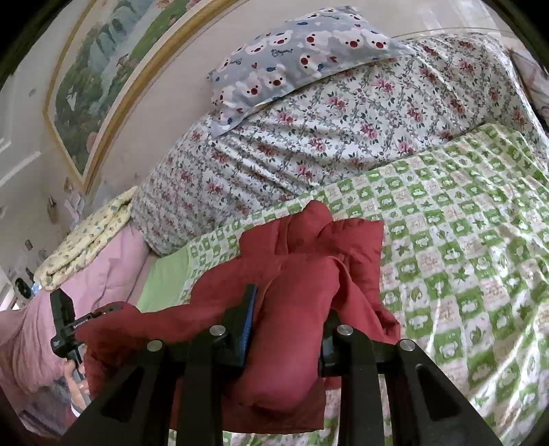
Relative to the camera, point <205, 246> sits at a depth of 75 centimetres.
distance from point <239, 167> to point <432, 352> is roughly 61 centimetres
In terms of distance to the camera, between point <239, 167> and point <265, 333> the larger belongs to point <239, 167>.
Going straight from point <205, 246> to point <265, 333> covers 72 centimetres.
The distance from the camera to point <379, 158> is 48 centimetres.
